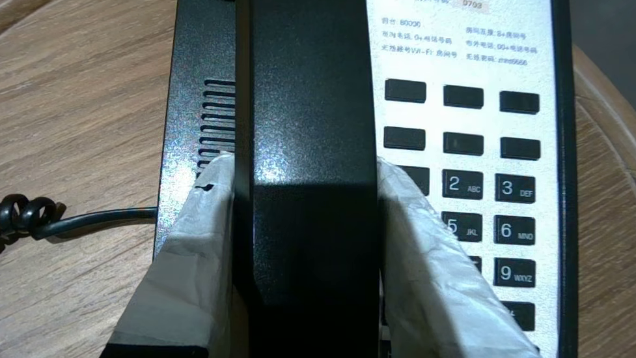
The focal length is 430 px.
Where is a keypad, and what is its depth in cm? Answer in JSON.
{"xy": [464, 147], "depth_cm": 15.8}
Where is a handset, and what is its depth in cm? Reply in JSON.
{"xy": [308, 114], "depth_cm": 9.7}
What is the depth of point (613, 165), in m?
0.21
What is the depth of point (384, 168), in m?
0.10
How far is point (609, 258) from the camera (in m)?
0.20
